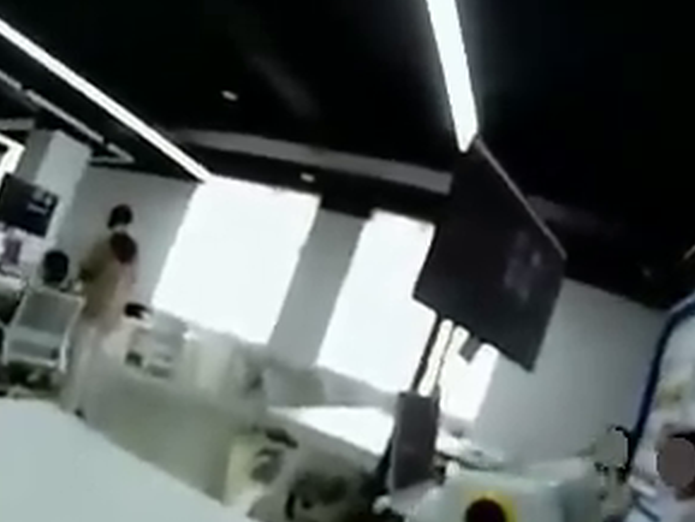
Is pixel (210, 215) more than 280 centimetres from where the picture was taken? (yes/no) Yes.
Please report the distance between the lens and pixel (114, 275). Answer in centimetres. It's about 336.3 centimetres away.
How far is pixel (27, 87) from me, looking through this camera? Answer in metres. Its depth is about 4.687 metres.
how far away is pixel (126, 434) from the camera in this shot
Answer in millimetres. Estimated at 1124 millimetres.
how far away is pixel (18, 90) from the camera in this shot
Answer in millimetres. Close to 4716 millimetres.
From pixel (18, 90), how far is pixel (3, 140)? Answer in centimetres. 122.7 centimetres or so.
